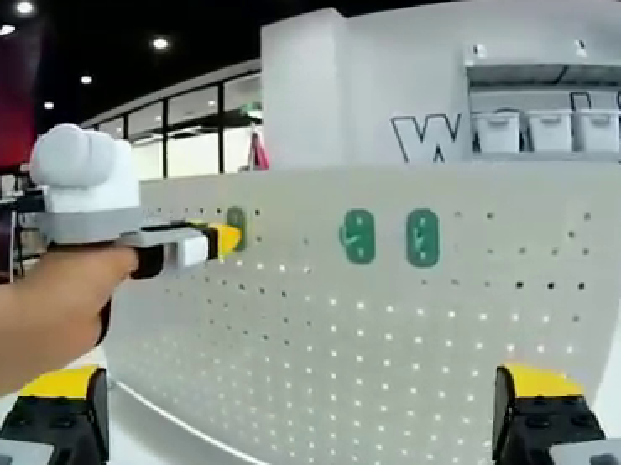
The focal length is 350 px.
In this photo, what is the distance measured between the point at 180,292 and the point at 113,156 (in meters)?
0.25

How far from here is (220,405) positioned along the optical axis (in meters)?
0.41

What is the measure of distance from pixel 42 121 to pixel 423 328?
638.9 centimetres

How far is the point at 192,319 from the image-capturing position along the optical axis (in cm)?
40.6

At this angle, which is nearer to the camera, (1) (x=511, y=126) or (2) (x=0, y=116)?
(2) (x=0, y=116)

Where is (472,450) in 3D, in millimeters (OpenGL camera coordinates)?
(150, -205, -259)

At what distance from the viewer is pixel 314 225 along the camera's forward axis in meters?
0.31

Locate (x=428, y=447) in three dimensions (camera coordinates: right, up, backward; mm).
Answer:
(113, -206, -280)

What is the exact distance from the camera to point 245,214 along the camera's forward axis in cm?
34.1

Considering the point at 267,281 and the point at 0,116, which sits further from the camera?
the point at 0,116

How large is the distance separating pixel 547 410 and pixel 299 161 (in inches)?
108.25

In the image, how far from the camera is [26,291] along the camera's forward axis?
163mm

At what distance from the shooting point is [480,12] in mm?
2131

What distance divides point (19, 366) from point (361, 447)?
31.3 cm

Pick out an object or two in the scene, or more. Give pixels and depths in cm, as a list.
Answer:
- pegboard (395,363): 28.7 cm
- green hook (237,224): 34.8 cm

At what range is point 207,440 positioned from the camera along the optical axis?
1.431ft

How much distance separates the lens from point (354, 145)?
2.78 meters

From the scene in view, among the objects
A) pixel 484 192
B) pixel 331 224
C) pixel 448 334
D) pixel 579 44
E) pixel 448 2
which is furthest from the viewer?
pixel 448 2
